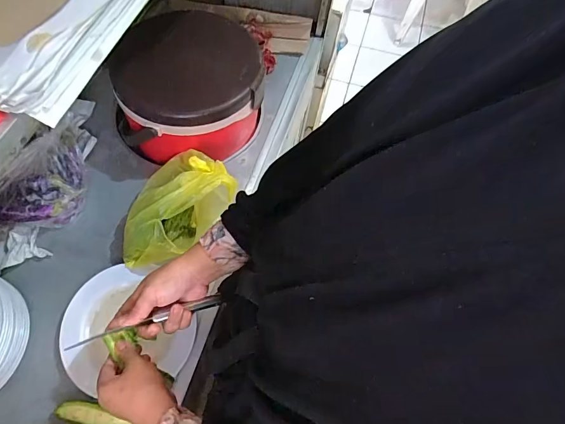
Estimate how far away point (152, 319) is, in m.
0.479
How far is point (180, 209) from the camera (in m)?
0.596
